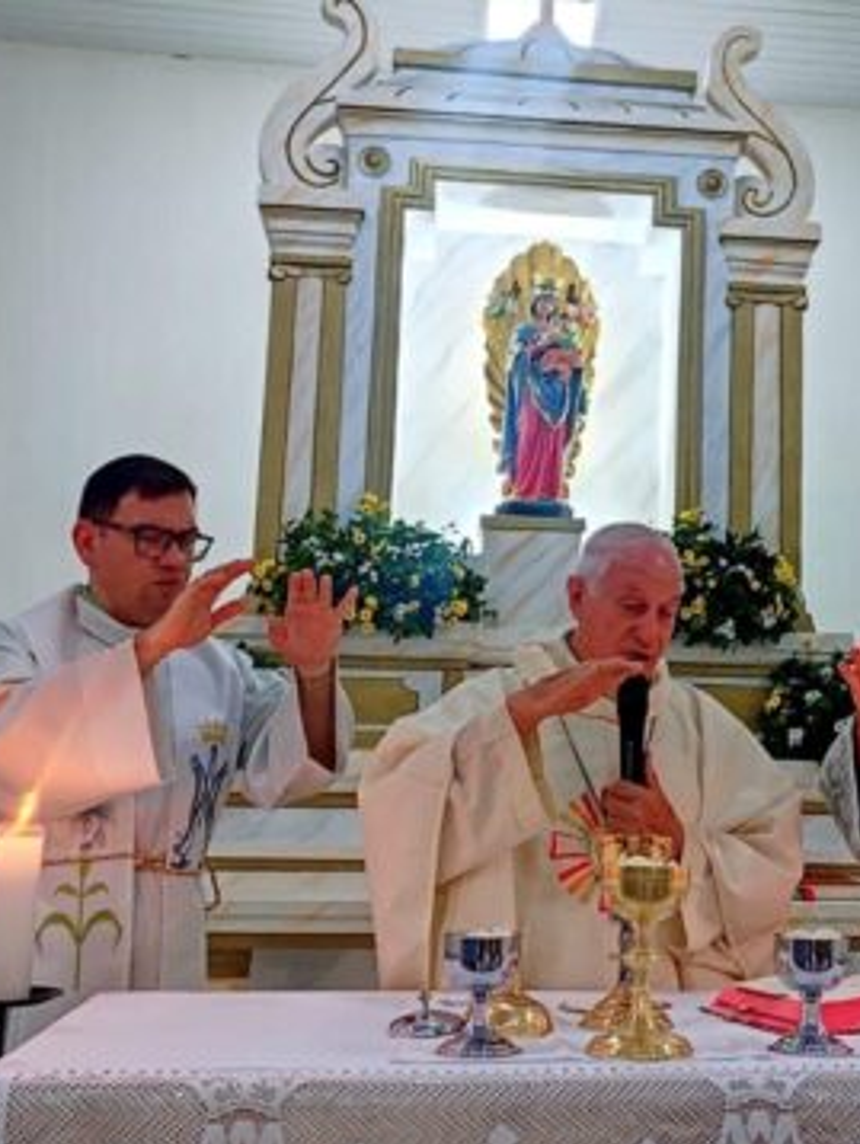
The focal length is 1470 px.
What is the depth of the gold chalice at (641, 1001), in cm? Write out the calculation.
Edge pixels: (647, 854), (639, 1061)
Real size parallel to the image plane ≈ 28.3 cm
Size in the image = sqrt((647 - 639)^2 + (1061 - 854)^2) = 207 px
Distance = focal length * real size / size in the image = 1470 * 28.3 / 207 = 201.0 cm
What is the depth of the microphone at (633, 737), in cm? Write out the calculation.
Edge pixels: (634, 675), (630, 783)
Real size parallel to the image plane ≈ 18.2 cm
Size in the image = sqrt((634 - 630)^2 + (783 - 675)^2) = 108 px
Distance = focal length * real size / size in the image = 1470 * 18.2 / 108 = 247.7 cm
